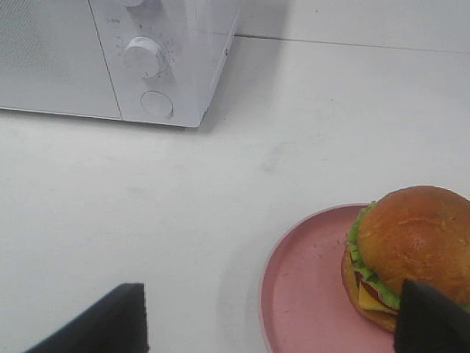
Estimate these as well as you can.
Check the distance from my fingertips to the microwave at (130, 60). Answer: Approx. 15.7 in.
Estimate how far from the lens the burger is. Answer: Approx. 12.6 in.
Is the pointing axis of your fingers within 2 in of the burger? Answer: No.
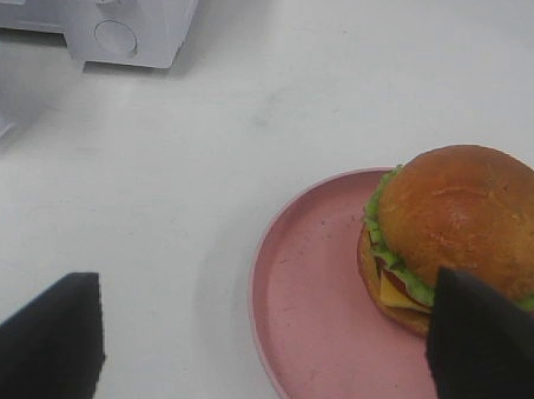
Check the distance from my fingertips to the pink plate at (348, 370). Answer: Approx. 10.4 in.
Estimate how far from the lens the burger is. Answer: Approx. 12.6 in.
